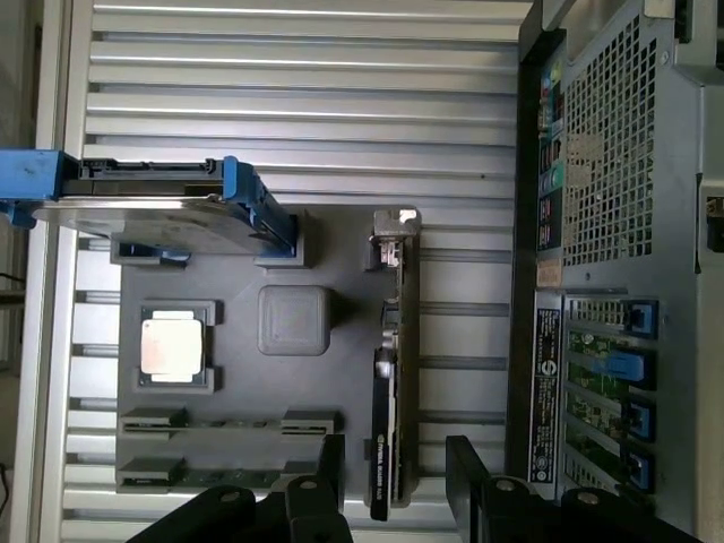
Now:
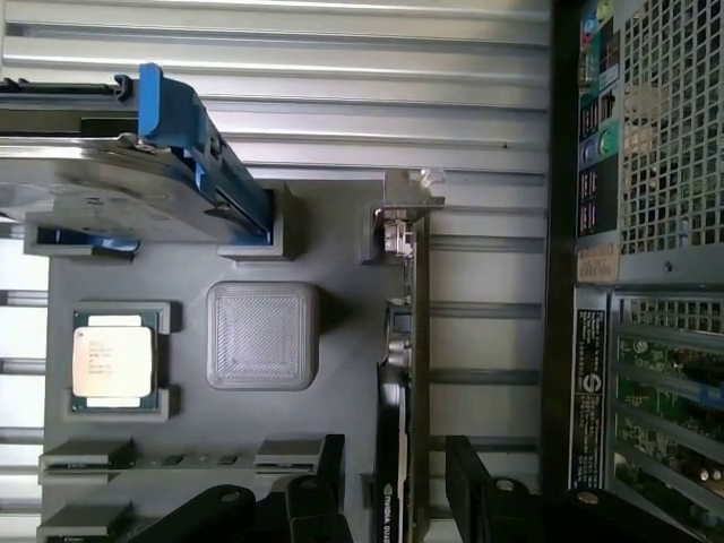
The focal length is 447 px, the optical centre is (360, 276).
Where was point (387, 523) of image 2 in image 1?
[380, 463]
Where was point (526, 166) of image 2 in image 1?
[499, 192]
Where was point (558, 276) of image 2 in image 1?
[522, 282]
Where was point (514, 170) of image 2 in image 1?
[489, 195]
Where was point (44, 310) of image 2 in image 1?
[117, 306]
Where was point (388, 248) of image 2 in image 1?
[384, 260]
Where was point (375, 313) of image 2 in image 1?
[374, 311]
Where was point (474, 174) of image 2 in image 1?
[456, 199]
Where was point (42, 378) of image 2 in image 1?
[115, 359]
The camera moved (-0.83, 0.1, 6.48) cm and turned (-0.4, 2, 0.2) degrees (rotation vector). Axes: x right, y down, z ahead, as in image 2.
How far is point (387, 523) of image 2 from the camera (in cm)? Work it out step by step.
Same point in image 1: (380, 463)
Lens distortion: small
Corrected for the turn = (380, 463) rotated by (0.4, -2, -0.2) degrees = (365, 459)
Parallax in y = 459 - 523 = -64 px
Pixels from centre = 459 - 276 = 183 px
Depth = (focal length × move down - pixels from centre × move ahead) / parallax = (447 × 0.1 - 183 × 6.48) / (-64) = (44.7 - 1185.84) / (-64) = -1141.14 / (-64) = 17.8 cm
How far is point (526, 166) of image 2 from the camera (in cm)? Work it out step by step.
Same point in image 1: (499, 192)
Lens distortion: small
Corrected for the turn = (499, 192) rotated by (0.4, -2, -0.2) degrees = (482, 189)
Parallax in x = 482 - 526 = -44 px
Pixels from centre = 482 - 360 = 122 px
Depth = (focal length × move right - pixels from centre × move ahead) / parallax = (447 × (-0.83) - 122 × 6.48) / (-44) = (-371.01 - 790.56) / (-44) = -1161.57 / (-44) = 26.4 cm
